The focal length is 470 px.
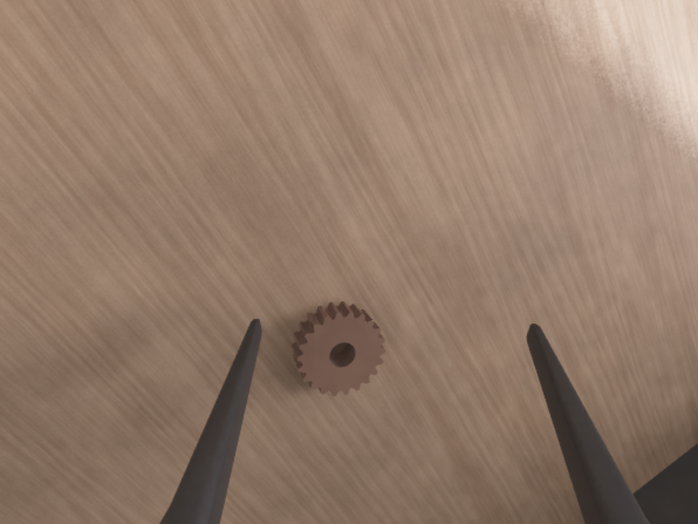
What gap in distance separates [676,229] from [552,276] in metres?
0.074

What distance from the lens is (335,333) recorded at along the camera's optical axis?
183 millimetres

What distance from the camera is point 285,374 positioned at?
0.195 meters

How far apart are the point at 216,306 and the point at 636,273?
203 millimetres

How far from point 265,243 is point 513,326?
124mm

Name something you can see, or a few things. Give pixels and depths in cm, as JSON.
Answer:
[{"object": "gear", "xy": [346, 361], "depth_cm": 19.1}]

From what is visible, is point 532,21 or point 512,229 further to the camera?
point 512,229

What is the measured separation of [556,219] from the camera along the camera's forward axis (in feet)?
0.701

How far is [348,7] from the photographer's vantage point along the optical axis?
163 mm

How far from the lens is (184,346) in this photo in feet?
0.586

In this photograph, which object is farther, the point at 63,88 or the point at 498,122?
the point at 498,122

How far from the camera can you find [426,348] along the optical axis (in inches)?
8.34

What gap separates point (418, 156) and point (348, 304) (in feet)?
0.214

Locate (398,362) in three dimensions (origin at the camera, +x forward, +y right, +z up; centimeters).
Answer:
(21.0, 2.2, -4.5)

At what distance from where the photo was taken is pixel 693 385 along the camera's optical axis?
0.275m

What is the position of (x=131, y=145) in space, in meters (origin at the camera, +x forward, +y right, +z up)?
(0.155, -0.071, 0.038)

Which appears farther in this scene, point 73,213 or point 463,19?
point 463,19

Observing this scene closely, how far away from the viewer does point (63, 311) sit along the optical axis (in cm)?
16.3
